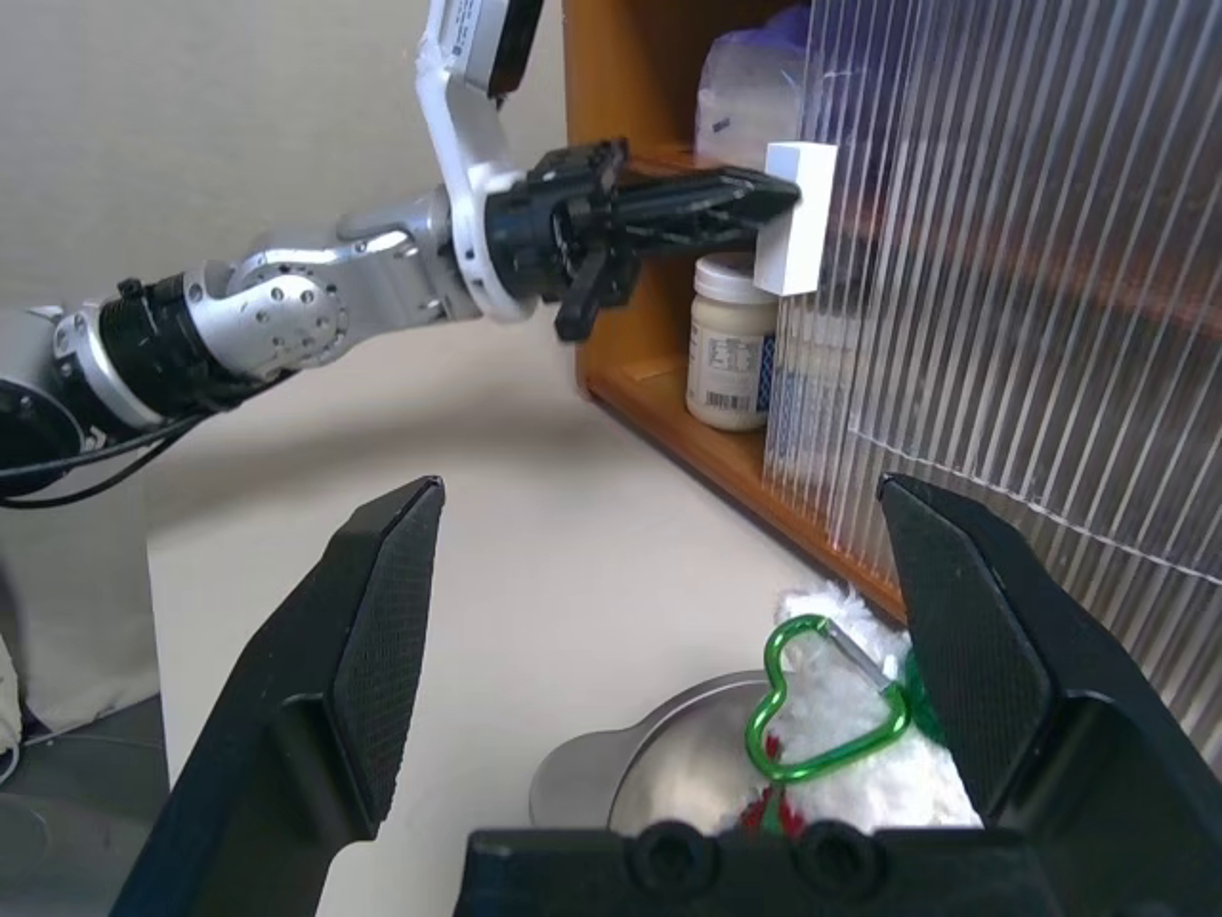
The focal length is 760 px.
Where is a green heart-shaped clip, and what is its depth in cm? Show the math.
Location: (875, 740)
Endpoints: (764, 666), (862, 757)
Span in the image = sqrt((862 - 764)**2 + (757 - 666)**2) = 134 px
Physical span ~ 3.5 cm
Depth = focal length * physical span / span in the image = 760 * 3.5 / 134 = 19.9 cm
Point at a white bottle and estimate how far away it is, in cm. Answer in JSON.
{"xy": [732, 352], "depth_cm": 38.1}
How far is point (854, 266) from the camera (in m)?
0.289
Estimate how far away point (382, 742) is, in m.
0.079
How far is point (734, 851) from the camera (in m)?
0.061
